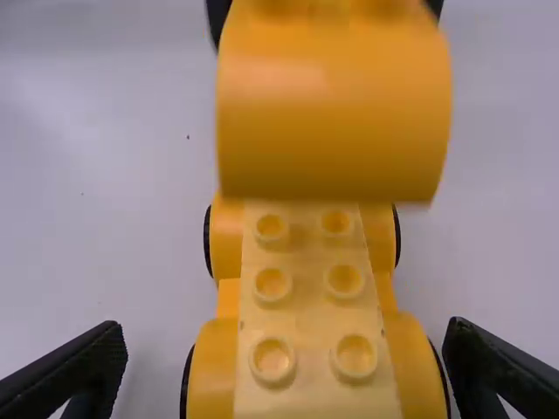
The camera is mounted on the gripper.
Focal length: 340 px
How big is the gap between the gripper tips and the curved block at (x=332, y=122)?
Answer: The gap is 0.068 m.
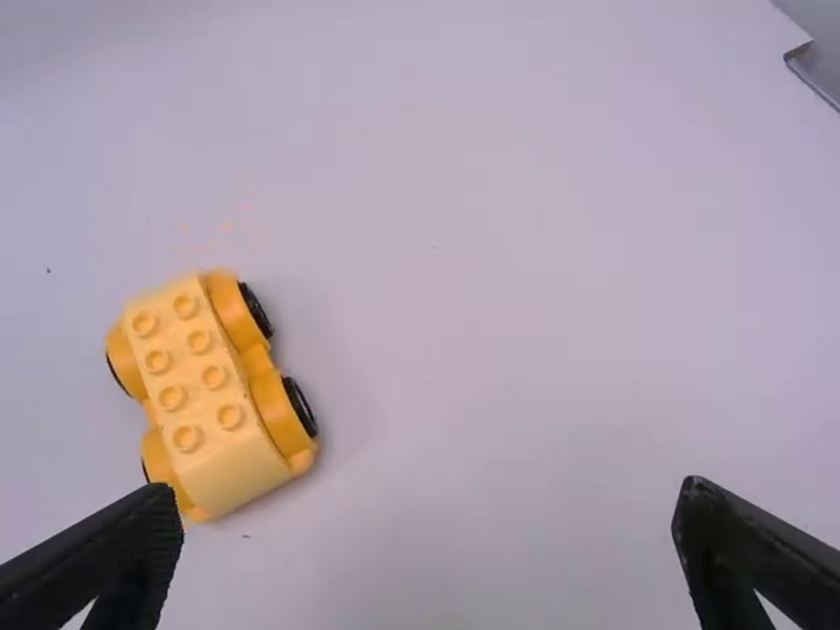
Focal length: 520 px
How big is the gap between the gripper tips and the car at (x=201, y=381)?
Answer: The gap is 0.116 m.
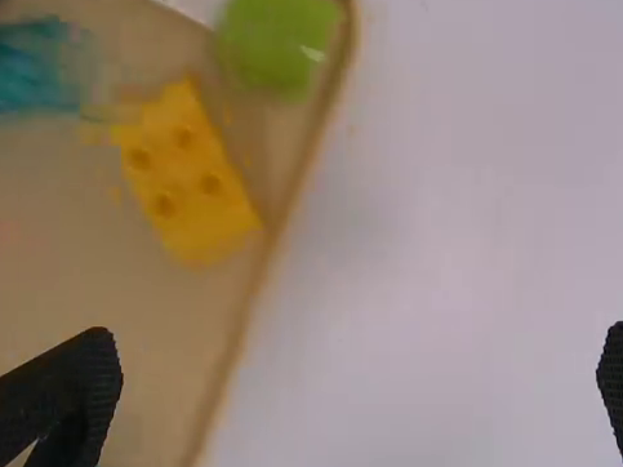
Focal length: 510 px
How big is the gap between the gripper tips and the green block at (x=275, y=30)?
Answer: The gap is 0.105 m.
